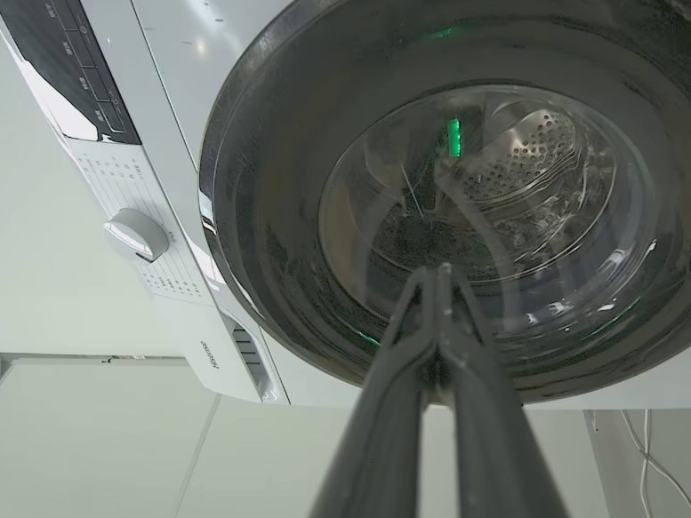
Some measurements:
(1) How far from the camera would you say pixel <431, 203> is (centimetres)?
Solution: approx. 45.3 centimetres
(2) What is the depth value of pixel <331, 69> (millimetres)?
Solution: approx. 304 millimetres
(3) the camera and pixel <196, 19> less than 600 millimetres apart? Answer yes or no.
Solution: yes
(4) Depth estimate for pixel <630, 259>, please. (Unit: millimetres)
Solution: approx. 390 millimetres
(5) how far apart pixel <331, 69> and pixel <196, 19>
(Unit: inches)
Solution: approx. 4.5 inches
